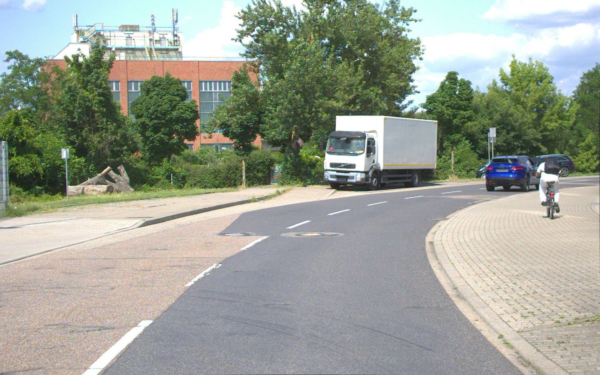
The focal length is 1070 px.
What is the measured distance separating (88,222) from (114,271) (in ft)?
34.7

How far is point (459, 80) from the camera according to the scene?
6798 centimetres

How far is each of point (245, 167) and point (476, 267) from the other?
6364cm

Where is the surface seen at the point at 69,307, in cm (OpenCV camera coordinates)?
(-250, 134, 1172)

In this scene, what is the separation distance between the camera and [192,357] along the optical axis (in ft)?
28.4

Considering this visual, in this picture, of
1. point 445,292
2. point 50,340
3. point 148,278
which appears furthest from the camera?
point 148,278

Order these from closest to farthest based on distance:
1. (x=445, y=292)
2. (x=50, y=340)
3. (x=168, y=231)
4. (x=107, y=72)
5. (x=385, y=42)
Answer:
(x=50, y=340) < (x=445, y=292) < (x=168, y=231) < (x=385, y=42) < (x=107, y=72)

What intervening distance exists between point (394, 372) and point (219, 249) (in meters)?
11.5

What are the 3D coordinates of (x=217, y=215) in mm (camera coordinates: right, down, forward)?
(-2313, 893, 30686)

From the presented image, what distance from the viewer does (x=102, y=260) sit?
17.3m

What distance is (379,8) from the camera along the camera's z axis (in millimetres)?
55538

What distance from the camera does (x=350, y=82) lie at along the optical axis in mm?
52839

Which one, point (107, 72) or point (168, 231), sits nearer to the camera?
point (168, 231)

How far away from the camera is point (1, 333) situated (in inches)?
391

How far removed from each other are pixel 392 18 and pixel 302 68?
8.94 meters

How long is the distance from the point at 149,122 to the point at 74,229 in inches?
1817

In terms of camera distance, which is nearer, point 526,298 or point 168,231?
point 526,298

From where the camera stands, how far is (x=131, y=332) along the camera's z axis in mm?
10030

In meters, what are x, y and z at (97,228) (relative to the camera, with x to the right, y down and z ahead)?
(-4.61, 1.02, 24.65)

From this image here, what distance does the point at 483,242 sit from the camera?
20.9 meters

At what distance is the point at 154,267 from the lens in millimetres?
16127

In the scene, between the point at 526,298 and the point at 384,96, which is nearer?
the point at 526,298

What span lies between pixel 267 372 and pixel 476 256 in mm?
10389
